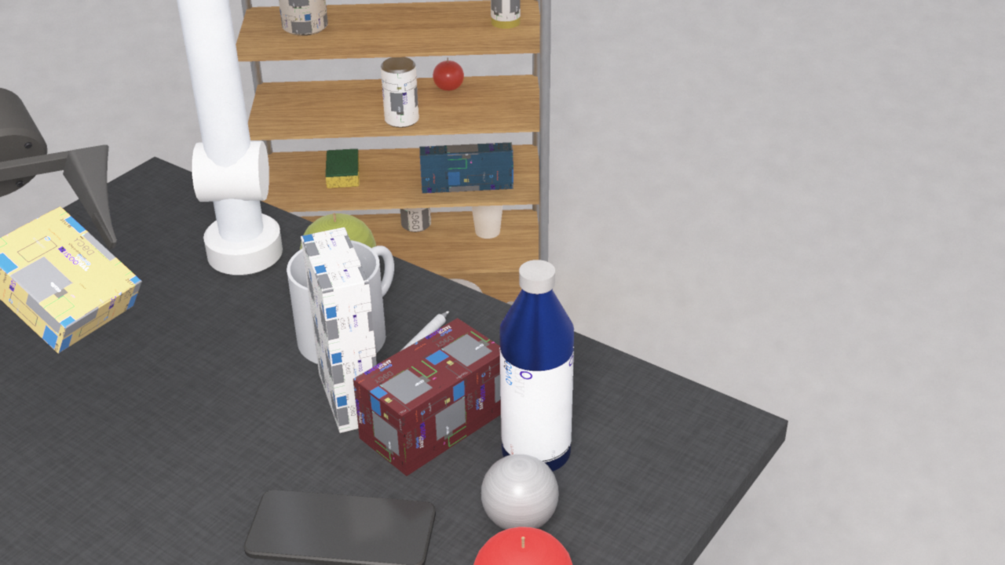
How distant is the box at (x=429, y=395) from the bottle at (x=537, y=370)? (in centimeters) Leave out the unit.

11.0

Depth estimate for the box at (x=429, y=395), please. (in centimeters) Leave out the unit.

110.0

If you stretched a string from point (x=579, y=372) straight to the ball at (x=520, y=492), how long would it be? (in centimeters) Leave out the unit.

23.5

